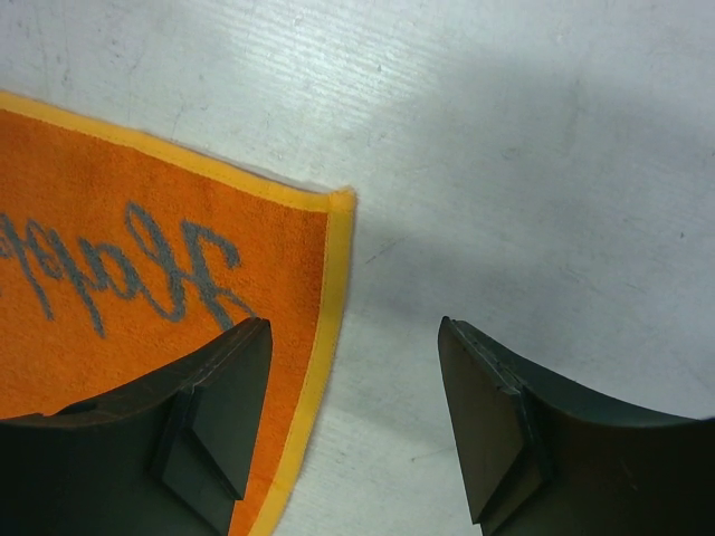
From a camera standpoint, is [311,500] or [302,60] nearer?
[302,60]

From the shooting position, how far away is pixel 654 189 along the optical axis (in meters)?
0.152

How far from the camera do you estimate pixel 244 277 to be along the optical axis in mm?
190

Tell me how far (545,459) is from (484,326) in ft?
0.371

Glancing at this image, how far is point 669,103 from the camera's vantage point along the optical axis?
0.143 metres

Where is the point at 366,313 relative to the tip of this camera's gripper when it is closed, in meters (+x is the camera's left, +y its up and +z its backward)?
(-0.008, -0.001, -0.036)

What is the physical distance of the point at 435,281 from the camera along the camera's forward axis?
0.176 m

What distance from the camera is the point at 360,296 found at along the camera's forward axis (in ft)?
0.602

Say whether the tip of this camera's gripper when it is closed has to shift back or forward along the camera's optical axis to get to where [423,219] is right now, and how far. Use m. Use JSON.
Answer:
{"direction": "forward", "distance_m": 0.020}

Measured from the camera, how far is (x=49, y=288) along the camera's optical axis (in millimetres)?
210

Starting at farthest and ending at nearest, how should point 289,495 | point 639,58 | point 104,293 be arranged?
point 289,495
point 104,293
point 639,58

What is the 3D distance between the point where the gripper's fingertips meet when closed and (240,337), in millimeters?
41

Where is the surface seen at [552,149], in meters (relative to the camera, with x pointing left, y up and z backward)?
(-0.069, 0.041, -0.153)

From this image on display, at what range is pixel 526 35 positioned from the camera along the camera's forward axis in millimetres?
144

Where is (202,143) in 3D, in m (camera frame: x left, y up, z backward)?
(0.061, 0.049, -0.174)

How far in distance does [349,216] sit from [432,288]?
44 millimetres

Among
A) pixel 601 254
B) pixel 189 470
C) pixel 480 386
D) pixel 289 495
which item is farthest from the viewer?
pixel 289 495

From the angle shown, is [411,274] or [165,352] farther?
[165,352]

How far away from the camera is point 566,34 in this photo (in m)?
0.142

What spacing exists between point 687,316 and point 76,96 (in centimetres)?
25.5

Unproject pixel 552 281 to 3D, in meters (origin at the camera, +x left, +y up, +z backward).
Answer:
(-0.076, -0.006, -0.168)

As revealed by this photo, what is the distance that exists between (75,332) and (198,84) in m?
0.137

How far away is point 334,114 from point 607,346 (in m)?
0.139

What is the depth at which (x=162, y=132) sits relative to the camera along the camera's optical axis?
0.576 feet

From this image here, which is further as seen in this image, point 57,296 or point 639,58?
point 57,296

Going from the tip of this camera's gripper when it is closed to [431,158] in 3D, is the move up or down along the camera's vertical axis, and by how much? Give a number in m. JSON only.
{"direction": "up", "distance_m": 0.059}

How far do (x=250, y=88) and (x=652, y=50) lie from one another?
137 mm
